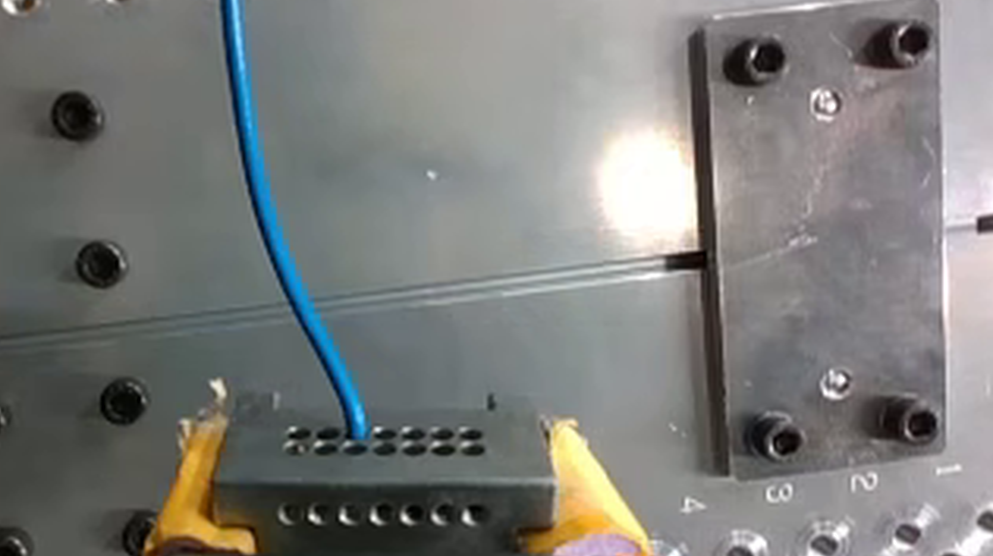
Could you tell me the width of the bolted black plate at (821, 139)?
~0.050 m
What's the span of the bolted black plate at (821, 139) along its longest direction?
~0.098 m
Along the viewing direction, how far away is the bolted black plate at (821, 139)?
~0.199 m
